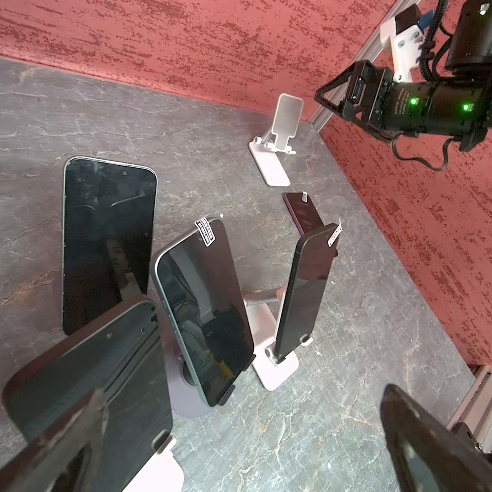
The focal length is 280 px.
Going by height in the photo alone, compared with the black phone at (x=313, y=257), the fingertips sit lower.
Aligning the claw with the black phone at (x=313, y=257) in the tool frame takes 7 centimetres to the right and 5 centimetres down.
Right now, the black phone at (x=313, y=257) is 20 centimetres from the gripper tips.
